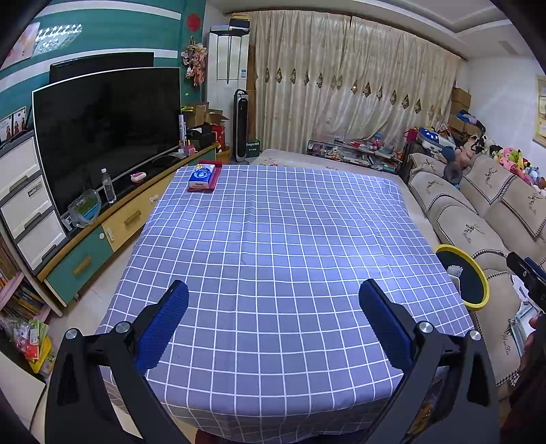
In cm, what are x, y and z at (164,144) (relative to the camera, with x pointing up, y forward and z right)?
(75.2, 166.4, -98.4)

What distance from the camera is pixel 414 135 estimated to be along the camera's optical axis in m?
2.055

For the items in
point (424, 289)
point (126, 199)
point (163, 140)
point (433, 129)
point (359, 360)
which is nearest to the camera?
point (359, 360)

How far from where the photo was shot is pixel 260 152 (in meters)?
2.764

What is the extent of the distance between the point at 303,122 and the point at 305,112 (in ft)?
0.482

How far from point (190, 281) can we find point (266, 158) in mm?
2215

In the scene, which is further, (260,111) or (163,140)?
(260,111)

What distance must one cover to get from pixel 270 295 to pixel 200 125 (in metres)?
2.114

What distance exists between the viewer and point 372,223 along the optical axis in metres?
0.425

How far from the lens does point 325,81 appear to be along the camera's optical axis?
224.3 cm

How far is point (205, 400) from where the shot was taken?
152mm

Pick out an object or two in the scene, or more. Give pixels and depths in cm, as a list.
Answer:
- big television (106, 133): 103.6 cm

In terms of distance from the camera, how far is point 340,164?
2.353 m

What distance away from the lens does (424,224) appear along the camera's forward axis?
1402 mm

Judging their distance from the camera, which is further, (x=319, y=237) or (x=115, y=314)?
(x=319, y=237)

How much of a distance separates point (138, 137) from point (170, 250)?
5.149ft

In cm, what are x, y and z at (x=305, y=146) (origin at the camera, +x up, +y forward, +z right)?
(112.8, 280.9, 48.9)

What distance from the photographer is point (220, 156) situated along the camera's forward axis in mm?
2262
